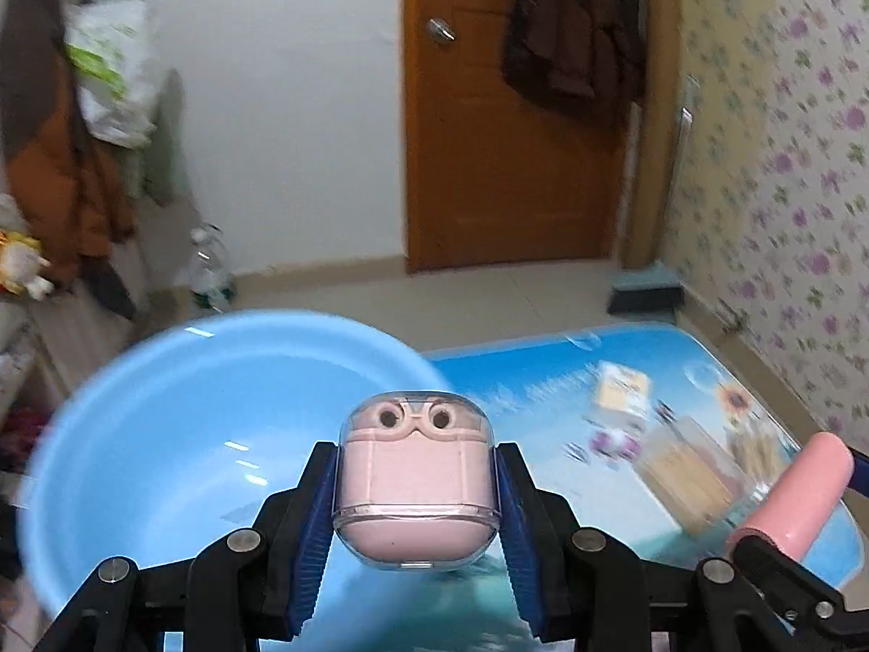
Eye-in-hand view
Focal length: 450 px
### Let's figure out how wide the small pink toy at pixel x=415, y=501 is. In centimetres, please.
I'd say 3.8cm.

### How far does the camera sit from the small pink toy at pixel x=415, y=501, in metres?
Roughly 0.096m from the viewpoint.

